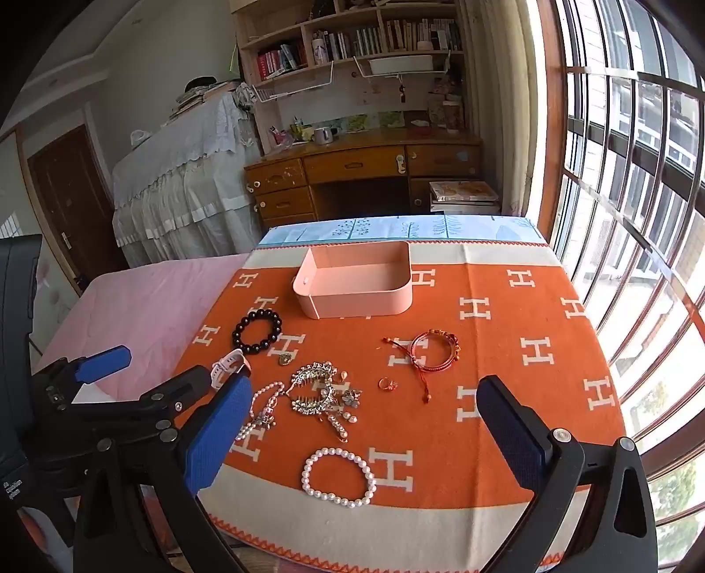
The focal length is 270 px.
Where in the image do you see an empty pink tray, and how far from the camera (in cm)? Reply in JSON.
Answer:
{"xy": [397, 298], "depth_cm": 36.9}

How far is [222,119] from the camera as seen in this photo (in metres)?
1.104

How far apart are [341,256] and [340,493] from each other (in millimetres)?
378

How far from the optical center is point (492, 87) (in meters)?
0.703

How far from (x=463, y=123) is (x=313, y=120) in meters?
0.945

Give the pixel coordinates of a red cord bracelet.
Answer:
(434, 350)

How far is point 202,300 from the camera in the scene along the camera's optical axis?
725 mm

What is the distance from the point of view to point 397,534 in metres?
0.184

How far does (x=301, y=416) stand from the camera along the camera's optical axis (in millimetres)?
296

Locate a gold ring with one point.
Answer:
(388,385)

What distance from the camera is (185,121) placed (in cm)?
113.2

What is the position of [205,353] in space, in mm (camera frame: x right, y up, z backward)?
(-266, -84, -392)

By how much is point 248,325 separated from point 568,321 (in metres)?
0.512

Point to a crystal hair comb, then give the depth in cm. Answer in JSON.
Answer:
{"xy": [314, 387], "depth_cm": 32.3}

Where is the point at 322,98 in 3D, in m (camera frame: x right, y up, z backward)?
(-0.265, 1.303, -1.345)

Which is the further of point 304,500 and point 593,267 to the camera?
point 593,267

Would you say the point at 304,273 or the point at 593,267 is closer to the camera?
the point at 304,273

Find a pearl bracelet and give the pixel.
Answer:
(338, 477)

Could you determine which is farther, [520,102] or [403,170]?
[403,170]

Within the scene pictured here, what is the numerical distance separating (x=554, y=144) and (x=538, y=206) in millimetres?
269

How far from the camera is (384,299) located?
1.215 feet

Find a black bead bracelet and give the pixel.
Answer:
[257, 331]

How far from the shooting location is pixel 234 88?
41.33 inches
